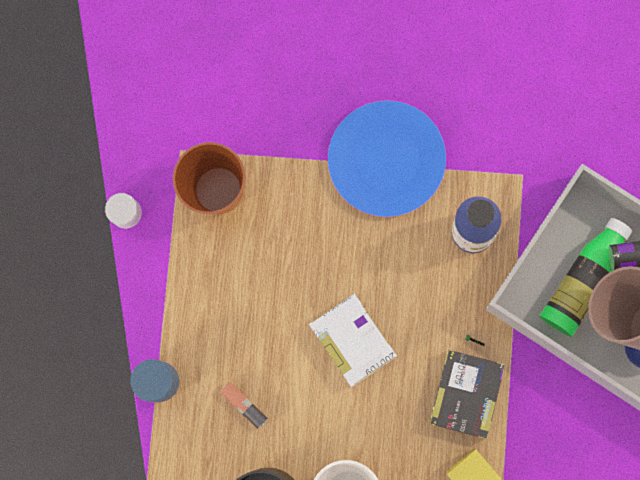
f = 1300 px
What's the range from the camera to the box located at column 467, row 394 in feet? No need to be exact. Number only.
=> 5
the depth at the bottle located at column 583, row 280 in feet? No need to be exact. Number only.
=> 5
Check whether the width of the box located at column 467, row 394 is under 0.09 feet. True or false?
=> False.
